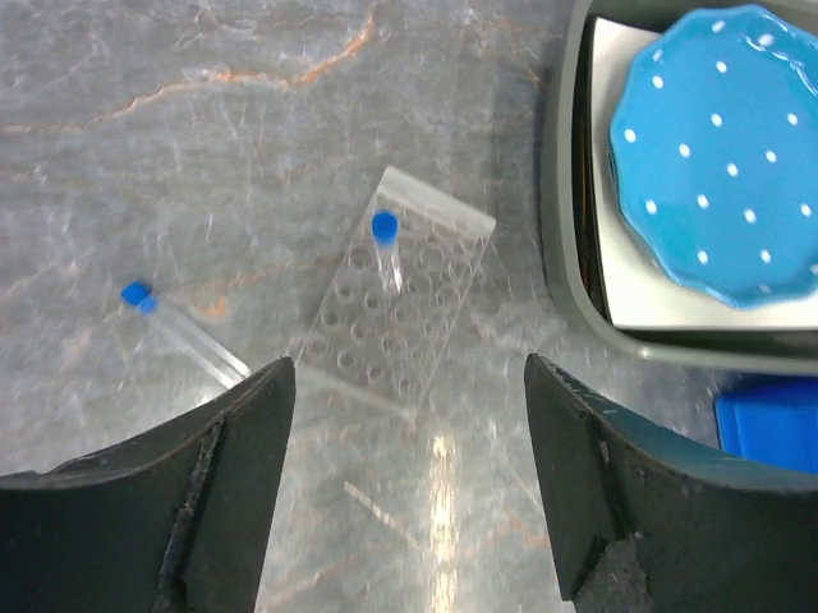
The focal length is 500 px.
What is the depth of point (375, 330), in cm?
32.0
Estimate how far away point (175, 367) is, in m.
0.293
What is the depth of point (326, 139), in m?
0.326
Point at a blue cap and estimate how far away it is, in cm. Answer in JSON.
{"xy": [385, 222], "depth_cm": 24.5}
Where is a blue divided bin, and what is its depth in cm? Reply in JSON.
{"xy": [768, 424], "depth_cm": 33.0}
